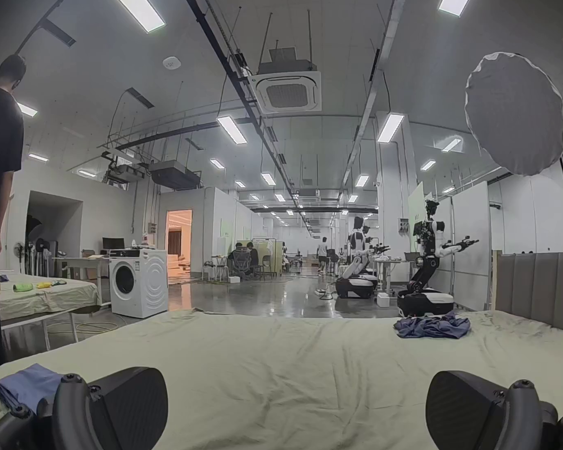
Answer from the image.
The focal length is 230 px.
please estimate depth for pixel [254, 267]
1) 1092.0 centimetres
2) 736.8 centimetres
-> 2)
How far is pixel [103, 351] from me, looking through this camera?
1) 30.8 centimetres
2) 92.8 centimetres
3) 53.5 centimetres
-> 3)
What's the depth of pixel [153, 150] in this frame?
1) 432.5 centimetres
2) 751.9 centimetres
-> 2)
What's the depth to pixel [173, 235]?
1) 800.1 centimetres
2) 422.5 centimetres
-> 1)
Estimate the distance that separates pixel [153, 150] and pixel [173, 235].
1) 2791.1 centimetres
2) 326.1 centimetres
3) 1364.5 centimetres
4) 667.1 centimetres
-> 2)
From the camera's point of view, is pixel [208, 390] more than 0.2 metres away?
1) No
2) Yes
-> 2)
